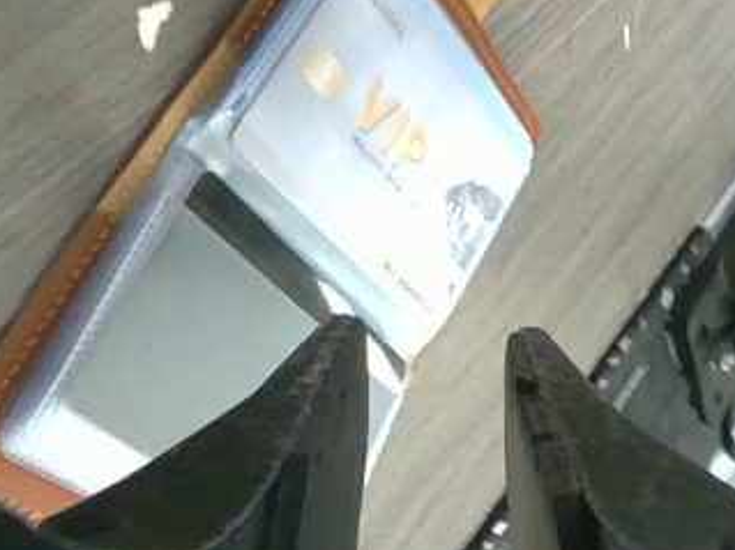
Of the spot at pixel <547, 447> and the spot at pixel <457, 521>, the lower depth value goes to the spot at pixel <547, 447>.
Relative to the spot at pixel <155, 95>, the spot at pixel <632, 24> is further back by 125 mm.
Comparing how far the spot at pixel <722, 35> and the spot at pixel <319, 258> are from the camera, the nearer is the spot at pixel <319, 258>.
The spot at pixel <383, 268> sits 241 mm from the camera.
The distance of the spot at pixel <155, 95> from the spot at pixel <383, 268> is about 70 mm.
